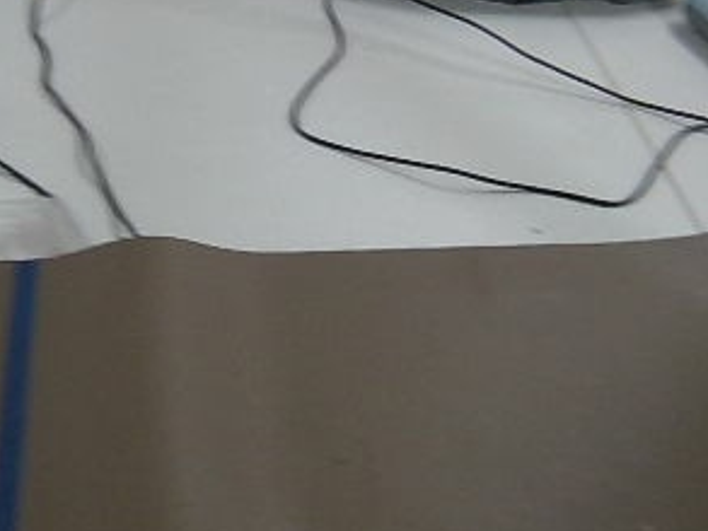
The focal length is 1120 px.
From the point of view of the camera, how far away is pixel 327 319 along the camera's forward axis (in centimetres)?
46.9

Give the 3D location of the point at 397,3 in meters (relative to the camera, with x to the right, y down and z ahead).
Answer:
(0.032, -0.195, 0.827)

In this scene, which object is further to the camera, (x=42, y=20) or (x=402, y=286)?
(x=42, y=20)

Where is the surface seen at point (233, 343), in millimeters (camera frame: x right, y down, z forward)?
(-48, 31, 447)

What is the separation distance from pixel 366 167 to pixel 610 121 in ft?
0.62

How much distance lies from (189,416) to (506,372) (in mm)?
128

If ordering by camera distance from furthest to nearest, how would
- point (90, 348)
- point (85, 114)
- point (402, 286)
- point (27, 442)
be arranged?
1. point (85, 114)
2. point (402, 286)
3. point (90, 348)
4. point (27, 442)

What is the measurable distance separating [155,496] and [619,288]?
0.758 feet

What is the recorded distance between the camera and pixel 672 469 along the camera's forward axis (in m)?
0.43

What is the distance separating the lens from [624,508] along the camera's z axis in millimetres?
411

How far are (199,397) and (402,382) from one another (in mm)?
80

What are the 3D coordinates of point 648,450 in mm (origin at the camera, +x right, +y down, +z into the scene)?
(110, 69, 433)

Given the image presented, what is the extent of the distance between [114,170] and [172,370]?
21.9 centimetres

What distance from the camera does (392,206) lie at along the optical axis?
2.030ft

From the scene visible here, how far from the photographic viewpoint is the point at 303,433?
16.48 inches

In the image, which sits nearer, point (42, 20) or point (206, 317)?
point (206, 317)

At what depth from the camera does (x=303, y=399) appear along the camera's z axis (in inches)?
16.93

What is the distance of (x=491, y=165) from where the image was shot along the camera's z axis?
68.5 centimetres

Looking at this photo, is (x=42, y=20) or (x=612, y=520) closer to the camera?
(x=612, y=520)

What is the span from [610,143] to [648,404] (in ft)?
1.02

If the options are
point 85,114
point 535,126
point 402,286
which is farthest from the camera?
point 535,126

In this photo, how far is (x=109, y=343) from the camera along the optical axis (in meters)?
0.45

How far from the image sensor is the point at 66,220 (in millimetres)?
554
